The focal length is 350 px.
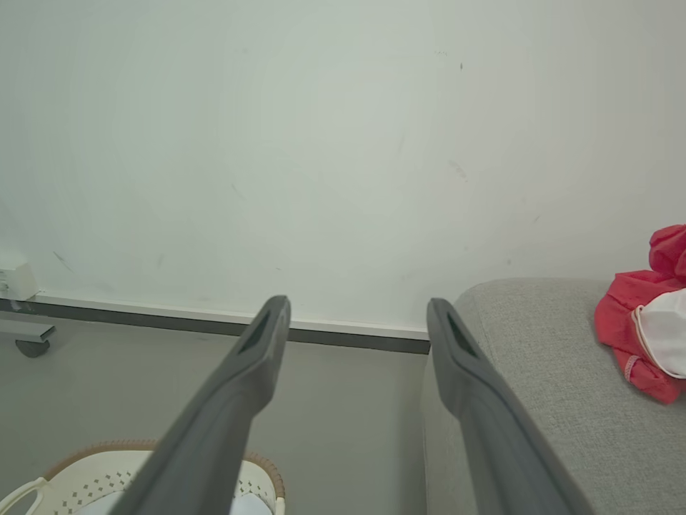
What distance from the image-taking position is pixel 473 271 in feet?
2.309

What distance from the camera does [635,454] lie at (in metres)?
0.207

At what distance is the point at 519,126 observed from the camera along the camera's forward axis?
1.905 ft

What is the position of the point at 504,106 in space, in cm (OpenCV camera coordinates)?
(26.6, -24.9, 57.2)

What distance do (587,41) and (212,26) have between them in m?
0.593

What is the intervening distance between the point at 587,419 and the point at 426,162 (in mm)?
489

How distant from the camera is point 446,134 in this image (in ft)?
1.986

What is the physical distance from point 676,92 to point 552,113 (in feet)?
0.629

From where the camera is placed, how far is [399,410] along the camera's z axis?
0.662 m

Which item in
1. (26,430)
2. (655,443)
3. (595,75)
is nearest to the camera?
(655,443)

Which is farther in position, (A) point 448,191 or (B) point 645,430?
(A) point 448,191

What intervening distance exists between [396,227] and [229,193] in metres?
0.339

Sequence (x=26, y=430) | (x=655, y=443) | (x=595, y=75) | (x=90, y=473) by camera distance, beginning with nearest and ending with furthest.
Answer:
(x=655, y=443)
(x=90, y=473)
(x=595, y=75)
(x=26, y=430)

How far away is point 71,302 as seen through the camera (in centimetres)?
89.6

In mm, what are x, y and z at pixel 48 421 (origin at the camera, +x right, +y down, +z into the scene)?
(-557, 309, 640)

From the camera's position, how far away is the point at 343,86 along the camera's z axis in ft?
1.985

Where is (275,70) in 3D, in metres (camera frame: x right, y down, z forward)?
(-0.113, -0.314, 0.613)

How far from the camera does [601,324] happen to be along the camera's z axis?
12.17 inches

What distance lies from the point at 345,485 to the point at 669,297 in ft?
1.662

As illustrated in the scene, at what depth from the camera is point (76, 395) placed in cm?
70.0

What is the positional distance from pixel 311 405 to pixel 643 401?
56.3cm

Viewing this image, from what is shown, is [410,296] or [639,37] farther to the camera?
[410,296]

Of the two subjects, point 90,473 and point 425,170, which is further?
point 425,170
